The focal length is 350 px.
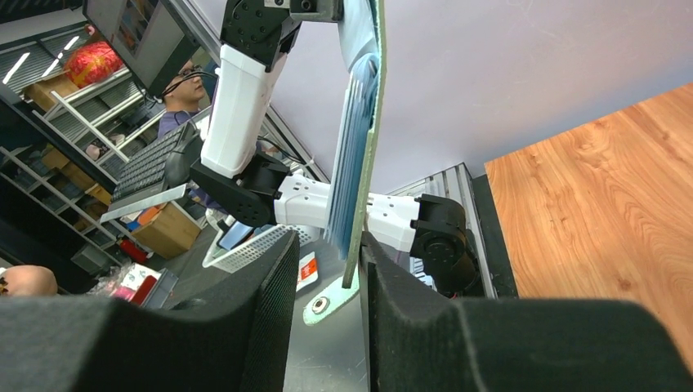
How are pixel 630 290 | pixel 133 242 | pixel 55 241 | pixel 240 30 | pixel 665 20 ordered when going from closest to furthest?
pixel 240 30 < pixel 630 290 < pixel 665 20 < pixel 55 241 < pixel 133 242

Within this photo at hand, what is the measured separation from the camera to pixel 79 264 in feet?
12.347

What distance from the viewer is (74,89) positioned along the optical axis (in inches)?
144.42

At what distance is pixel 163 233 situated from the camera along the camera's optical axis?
3736 millimetres

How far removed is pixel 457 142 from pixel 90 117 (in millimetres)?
4258

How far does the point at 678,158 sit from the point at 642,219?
119 millimetres

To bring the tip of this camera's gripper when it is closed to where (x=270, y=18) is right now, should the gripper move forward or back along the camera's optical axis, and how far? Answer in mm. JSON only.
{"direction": "forward", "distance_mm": 165}

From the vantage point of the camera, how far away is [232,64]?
1.158 feet

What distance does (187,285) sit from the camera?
10.350ft

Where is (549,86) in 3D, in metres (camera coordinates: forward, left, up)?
(0.635, -0.376, 0.196)

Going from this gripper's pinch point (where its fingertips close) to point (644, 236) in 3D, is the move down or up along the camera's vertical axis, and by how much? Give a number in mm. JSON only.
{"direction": "down", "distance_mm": 33}

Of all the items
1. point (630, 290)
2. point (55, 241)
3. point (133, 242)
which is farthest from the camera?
point (133, 242)

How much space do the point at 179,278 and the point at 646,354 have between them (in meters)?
3.818

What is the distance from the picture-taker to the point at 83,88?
3.657 meters

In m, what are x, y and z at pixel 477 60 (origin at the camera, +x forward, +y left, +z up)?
(0.630, -0.242, 0.242)

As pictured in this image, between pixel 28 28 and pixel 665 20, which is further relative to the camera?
pixel 28 28

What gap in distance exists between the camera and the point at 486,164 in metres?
0.713

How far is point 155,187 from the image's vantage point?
23.73 inches

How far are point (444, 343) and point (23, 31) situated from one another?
5323mm

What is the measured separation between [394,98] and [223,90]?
1.310 feet

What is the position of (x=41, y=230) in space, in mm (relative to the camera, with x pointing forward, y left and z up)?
(3569, 3099, -378)

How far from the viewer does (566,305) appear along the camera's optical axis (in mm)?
34

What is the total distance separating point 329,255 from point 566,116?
0.550 metres

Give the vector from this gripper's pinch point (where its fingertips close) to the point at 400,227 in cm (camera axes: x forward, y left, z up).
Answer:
(30.1, -7.8, -2.3)

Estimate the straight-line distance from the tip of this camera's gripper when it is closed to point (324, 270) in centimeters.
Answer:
62.5

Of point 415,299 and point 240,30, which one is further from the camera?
point 240,30
